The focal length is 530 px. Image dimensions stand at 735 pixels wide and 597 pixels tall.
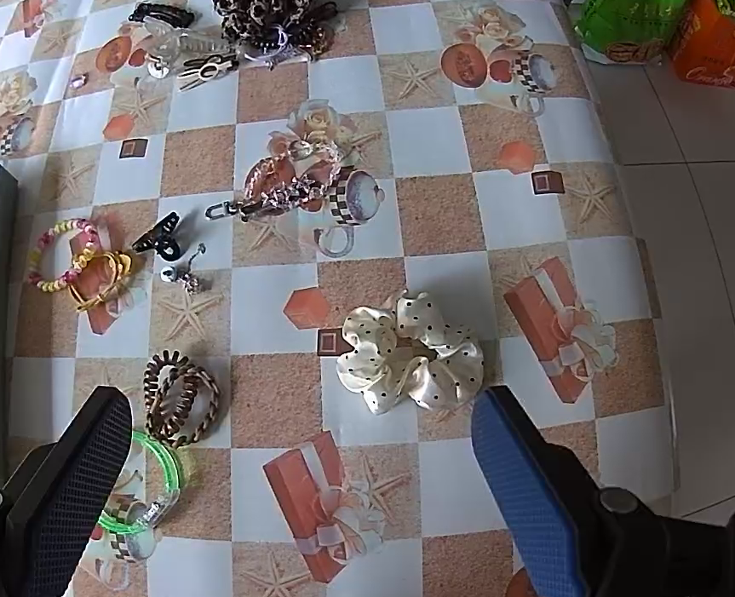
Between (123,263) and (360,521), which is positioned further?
(123,263)

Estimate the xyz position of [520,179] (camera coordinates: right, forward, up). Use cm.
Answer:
(12.4, 39.8, 9.2)

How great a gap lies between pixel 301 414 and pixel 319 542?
90 mm

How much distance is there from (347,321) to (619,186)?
0.253 metres

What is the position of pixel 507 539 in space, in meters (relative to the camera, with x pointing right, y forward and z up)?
(0.099, 0.325, -0.165)

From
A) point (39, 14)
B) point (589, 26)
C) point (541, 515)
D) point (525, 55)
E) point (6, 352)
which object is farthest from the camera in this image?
point (589, 26)

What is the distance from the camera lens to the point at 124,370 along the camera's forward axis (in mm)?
361

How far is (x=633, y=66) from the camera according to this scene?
1148mm

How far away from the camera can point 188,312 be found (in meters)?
0.374

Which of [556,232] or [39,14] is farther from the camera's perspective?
[39,14]

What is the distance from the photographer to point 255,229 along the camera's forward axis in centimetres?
39.3

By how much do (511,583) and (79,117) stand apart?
542 millimetres

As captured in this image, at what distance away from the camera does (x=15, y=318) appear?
1.215 ft

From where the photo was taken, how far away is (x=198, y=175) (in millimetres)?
408

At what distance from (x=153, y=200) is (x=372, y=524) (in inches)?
11.94

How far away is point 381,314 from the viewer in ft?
1.115

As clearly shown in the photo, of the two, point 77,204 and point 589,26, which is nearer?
point 77,204

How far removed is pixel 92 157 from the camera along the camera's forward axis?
415 millimetres

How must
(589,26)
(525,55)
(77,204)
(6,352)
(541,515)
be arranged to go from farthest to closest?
(589,26) > (525,55) > (77,204) > (6,352) > (541,515)

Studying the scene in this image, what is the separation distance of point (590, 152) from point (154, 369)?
0.382 metres

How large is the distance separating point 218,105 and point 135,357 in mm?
231

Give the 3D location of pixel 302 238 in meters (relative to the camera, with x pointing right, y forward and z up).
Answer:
(-0.049, 0.391, 0.045)

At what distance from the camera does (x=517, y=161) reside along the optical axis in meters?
0.403
